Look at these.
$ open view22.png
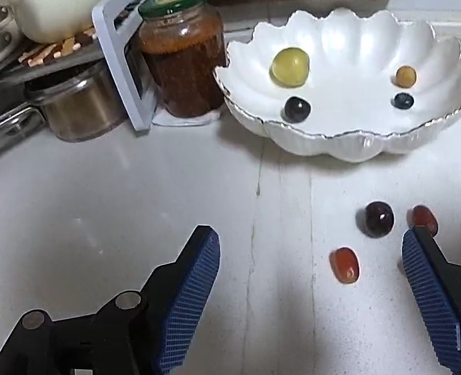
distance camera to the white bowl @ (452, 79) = 13 in
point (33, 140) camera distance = 19 in
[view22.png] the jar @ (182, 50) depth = 14 in
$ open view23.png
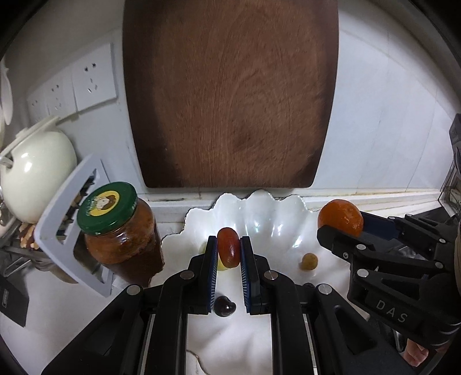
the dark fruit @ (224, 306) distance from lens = 7 in
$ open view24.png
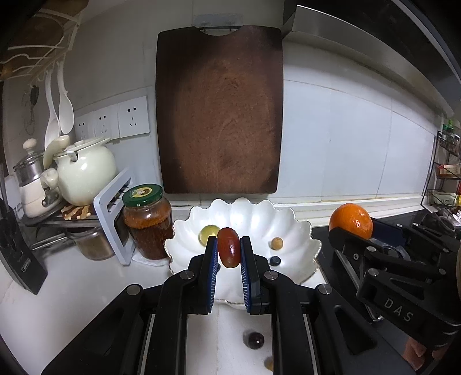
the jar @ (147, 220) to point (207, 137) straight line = 8 in
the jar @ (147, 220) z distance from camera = 12 in
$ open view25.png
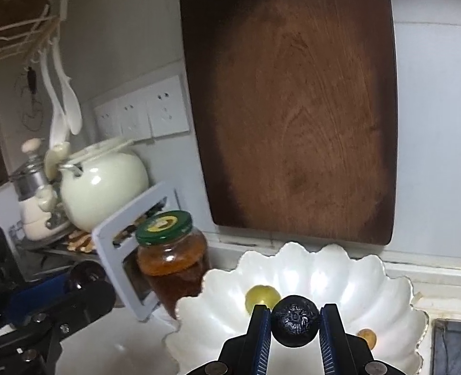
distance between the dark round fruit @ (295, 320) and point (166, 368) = 12 in
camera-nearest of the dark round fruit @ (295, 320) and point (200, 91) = The dark round fruit @ (295, 320)
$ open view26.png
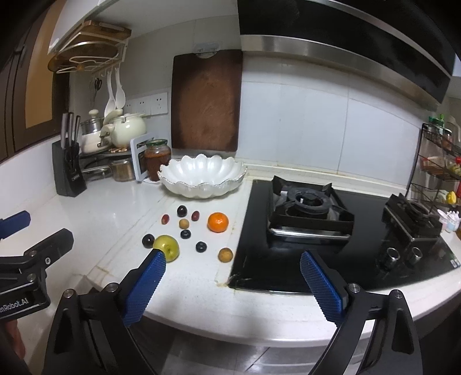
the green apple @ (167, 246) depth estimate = 11 in
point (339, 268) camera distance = 11 in
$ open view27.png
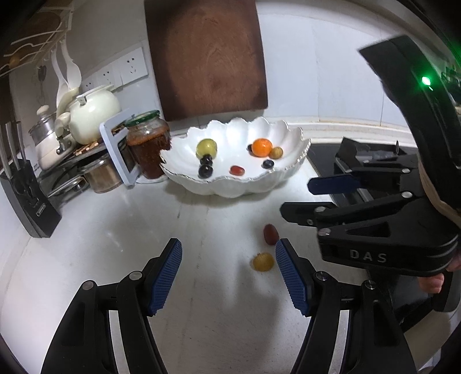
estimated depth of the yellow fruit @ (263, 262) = 7 in
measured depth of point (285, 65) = 13 in
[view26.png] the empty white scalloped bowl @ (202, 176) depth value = 25 in
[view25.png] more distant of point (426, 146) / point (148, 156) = Point (148, 156)
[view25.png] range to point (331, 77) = 11 in
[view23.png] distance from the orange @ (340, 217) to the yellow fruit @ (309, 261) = 6 in
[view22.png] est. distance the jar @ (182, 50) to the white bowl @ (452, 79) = 12 in
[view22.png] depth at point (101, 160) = 16 in
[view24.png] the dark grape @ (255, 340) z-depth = 7 in
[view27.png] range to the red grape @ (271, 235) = 8 in
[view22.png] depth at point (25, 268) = 13 in
